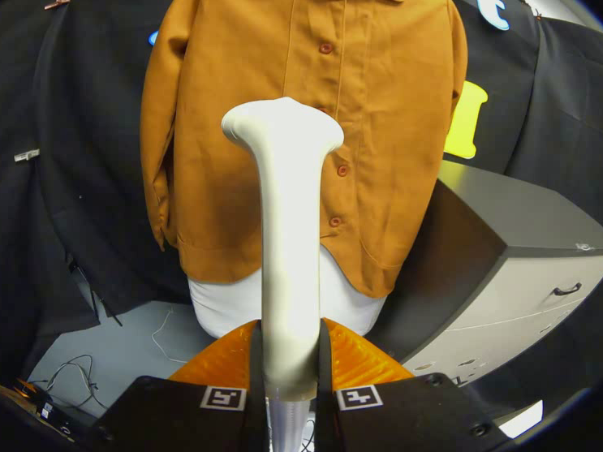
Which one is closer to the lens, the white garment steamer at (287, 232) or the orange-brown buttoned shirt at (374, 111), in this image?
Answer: The white garment steamer sits closer.
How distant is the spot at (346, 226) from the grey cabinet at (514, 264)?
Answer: About 230 mm, straight-line.
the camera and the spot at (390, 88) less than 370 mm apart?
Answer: yes
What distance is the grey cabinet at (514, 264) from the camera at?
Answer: It's roughly 213 mm from the lens.
